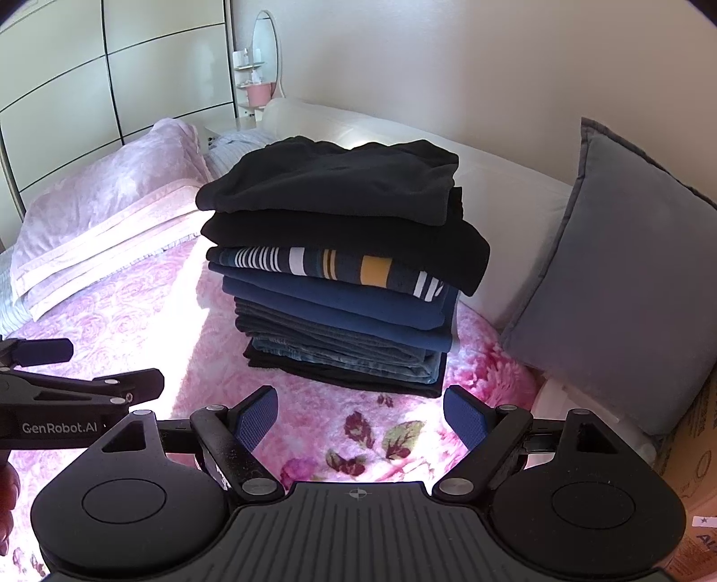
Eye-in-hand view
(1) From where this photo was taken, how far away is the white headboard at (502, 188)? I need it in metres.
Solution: It's 0.574 metres away.
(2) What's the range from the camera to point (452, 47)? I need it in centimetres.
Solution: 62.7 centimetres, roughly.
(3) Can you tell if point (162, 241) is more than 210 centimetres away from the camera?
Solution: no
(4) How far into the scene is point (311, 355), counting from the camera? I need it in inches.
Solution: That's 21.5 inches.
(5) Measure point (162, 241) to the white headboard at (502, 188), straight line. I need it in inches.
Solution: Best guess: 36.3 inches.
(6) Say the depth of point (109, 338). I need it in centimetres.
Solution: Roughly 67.8 centimetres from the viewpoint.
